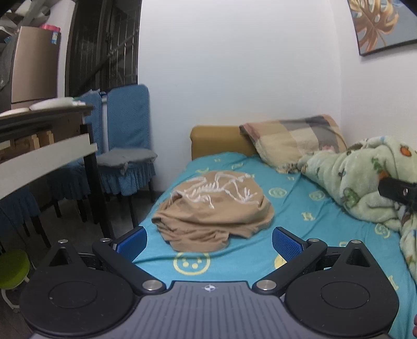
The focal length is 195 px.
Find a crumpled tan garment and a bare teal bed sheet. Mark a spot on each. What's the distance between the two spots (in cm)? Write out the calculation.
Crumpled tan garment: at (214, 208), depth: about 47.1 cm
Bare teal bed sheet: at (295, 208), depth: about 58.7 cm
Offset across the image: about 26.8 cm
Depth offset = 58.7 - 47.1 = 11.6 cm
Distance = sqrt(offset across the image^2 + depth offset^2) = sqrt(26.8^2 + 11.6^2) = 29.2 cm
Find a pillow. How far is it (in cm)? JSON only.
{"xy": [292, 141], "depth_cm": 102.7}
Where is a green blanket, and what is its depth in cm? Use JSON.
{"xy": [365, 187], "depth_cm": 48.9}
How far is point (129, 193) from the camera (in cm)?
105.8
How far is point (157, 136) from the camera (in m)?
1.398
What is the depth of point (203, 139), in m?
1.223
